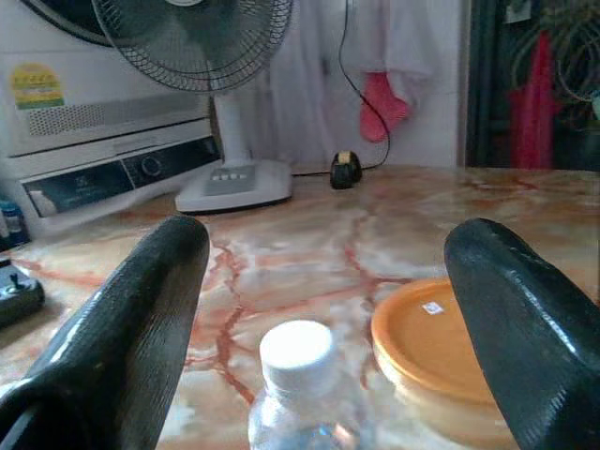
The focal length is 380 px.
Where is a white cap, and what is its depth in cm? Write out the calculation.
Pixel: (298, 356)
Edges: (262, 359), (336, 356)
Size in pixels = sqrt((336 - 262)^2 + (359 - 356)^2) = 74 px
True size ≈ 2.8 cm
Depth = focal length * true size / size in pixels = 380 * 2.8 / 74 = 14.4 cm
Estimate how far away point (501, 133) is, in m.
0.98
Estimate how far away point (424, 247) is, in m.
0.50
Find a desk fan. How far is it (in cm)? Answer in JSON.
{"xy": [199, 46], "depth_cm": 71.8}
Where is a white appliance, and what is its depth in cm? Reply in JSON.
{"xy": [98, 140], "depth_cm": 92.9}
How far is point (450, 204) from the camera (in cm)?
63.9
